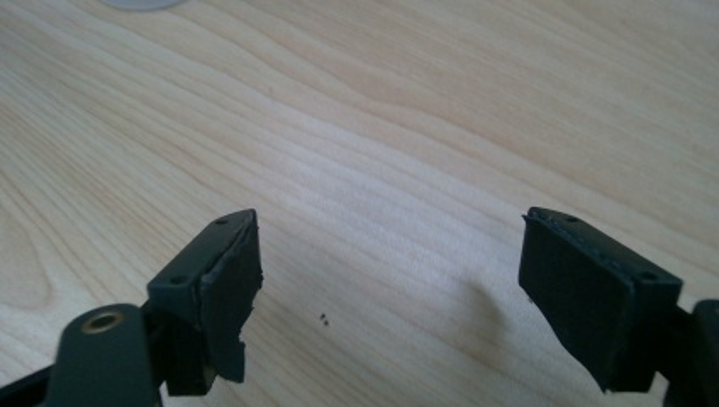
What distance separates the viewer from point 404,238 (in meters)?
0.12

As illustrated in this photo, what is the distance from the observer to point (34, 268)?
11.3 cm

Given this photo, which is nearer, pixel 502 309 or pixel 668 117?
pixel 502 309

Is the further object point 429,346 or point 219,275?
point 429,346

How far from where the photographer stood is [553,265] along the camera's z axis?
0.08m

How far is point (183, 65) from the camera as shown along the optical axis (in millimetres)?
155

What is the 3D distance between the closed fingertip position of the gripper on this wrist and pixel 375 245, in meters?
0.01

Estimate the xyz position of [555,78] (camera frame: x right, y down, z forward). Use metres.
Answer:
(0.084, -0.054, 0.157)

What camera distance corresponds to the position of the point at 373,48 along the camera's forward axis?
16.3cm

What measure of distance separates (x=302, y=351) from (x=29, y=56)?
0.553 ft

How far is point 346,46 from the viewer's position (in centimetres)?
16.3

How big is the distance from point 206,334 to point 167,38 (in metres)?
0.15

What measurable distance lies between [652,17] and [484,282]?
167mm

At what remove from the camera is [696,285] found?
11.7 cm

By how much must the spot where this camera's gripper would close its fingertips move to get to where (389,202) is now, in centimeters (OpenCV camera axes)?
(0.2, -0.7, 1.5)

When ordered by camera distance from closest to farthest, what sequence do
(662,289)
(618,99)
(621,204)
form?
(662,289) < (621,204) < (618,99)

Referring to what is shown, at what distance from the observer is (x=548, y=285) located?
82mm

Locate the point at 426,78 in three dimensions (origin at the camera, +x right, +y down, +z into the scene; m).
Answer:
(0.028, -0.052, 0.155)

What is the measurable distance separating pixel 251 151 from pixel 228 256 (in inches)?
2.81

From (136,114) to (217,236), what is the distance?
0.10 meters

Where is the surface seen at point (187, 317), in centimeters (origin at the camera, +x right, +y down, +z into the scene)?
(-2.9, 1.9, 6.1)

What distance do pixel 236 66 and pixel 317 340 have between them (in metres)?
0.12

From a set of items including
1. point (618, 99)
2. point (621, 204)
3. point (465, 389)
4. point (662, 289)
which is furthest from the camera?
point (618, 99)

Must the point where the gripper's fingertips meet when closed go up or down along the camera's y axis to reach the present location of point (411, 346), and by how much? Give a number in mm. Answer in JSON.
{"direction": "down", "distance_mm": 34}

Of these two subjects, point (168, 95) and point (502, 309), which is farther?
point (168, 95)

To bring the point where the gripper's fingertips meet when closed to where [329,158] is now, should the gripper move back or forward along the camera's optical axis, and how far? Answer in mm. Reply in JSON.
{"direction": "forward", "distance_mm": 22}

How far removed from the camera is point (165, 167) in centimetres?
13.1
